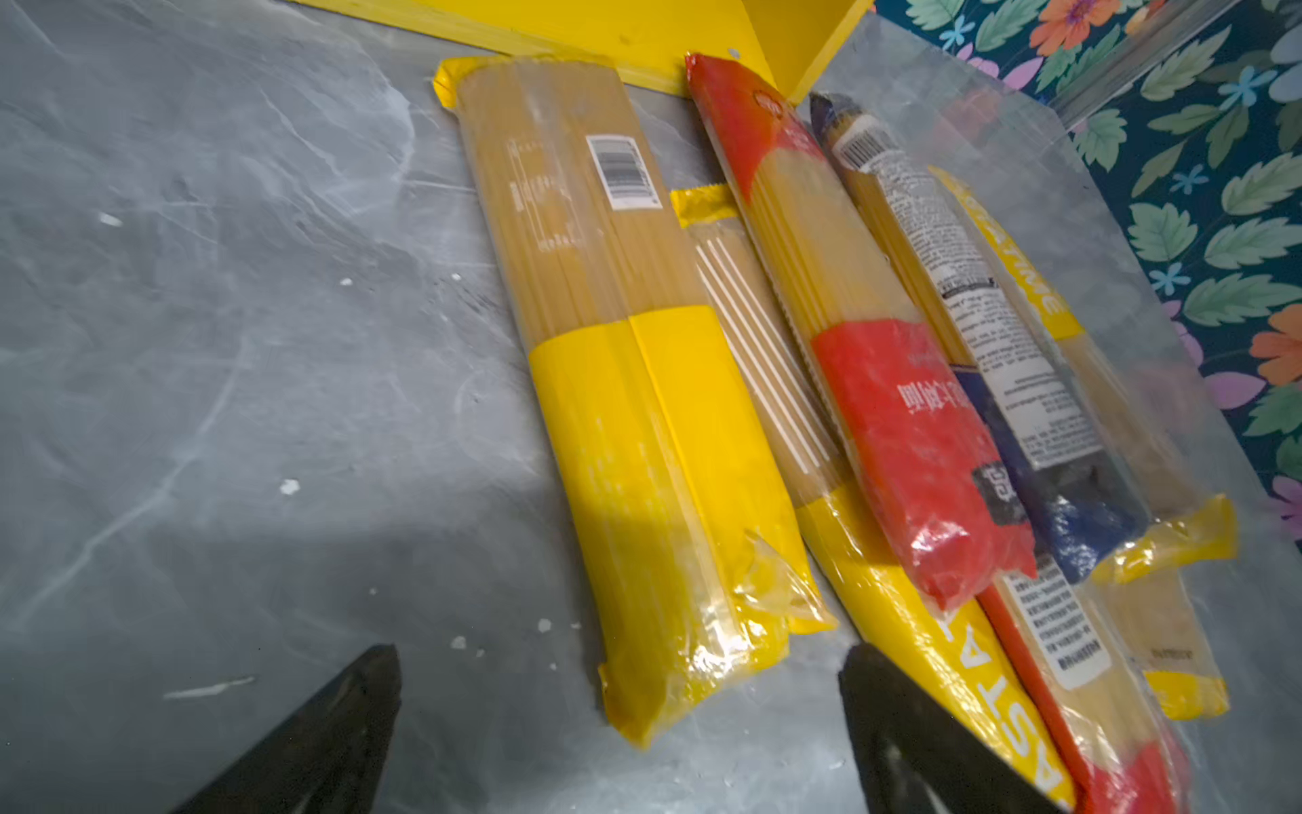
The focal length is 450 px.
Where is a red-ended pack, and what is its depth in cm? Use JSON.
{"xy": [929, 467], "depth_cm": 16.1}
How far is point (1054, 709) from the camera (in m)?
0.18
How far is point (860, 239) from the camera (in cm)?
22.3
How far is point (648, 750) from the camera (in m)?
0.15
